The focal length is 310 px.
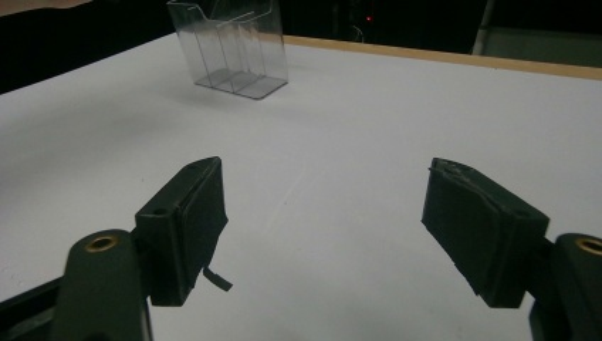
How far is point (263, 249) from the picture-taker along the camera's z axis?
0.633 ft

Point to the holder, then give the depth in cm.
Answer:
[230,50], 33.2 cm

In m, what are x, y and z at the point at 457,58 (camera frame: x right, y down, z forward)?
(0.222, -0.157, 0.433)

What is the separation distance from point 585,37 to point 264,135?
158.3 cm

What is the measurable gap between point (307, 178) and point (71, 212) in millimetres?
185

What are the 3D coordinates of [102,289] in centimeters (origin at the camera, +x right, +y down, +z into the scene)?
(-3.4, 2.0, 5.3)

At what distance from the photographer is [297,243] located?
194mm

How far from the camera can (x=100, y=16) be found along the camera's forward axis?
769mm

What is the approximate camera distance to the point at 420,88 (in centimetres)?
33.8

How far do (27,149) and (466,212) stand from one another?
0.404m

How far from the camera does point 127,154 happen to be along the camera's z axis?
295mm

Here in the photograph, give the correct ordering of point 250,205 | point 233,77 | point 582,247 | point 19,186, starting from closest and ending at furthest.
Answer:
point 582,247 < point 250,205 < point 19,186 < point 233,77

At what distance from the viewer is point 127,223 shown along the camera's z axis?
0.223 meters

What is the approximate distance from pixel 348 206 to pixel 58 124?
355 mm

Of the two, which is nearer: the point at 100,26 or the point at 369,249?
the point at 369,249

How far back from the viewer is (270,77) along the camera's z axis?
0.368 metres

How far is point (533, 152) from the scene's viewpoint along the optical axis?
0.776 feet

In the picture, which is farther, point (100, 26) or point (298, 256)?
point (100, 26)
